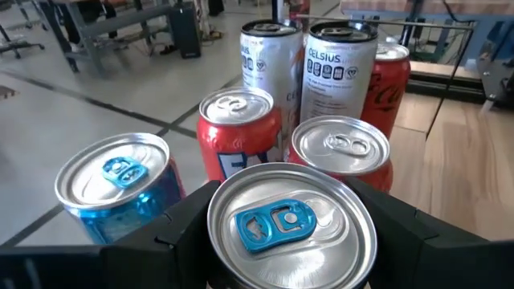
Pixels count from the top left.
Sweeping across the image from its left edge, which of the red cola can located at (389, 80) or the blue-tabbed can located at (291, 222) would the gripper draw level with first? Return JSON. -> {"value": "the blue-tabbed can"}
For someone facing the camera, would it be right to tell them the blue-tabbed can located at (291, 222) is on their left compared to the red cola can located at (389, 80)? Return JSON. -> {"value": "no"}
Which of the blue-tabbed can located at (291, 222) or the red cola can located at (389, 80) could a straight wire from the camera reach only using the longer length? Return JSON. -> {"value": "the red cola can"}
